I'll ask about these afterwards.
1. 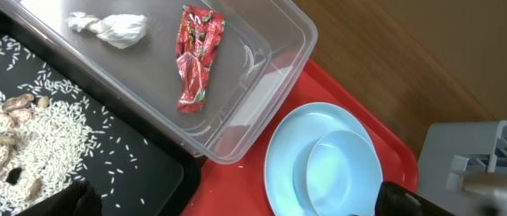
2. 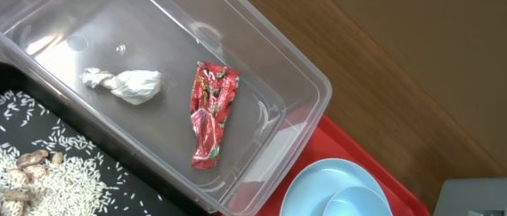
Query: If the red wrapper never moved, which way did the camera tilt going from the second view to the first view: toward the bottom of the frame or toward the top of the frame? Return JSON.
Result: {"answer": "toward the bottom of the frame"}
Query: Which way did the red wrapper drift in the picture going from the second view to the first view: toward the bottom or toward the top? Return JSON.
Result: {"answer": "toward the top"}
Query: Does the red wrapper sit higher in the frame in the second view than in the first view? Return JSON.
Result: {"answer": "no"}
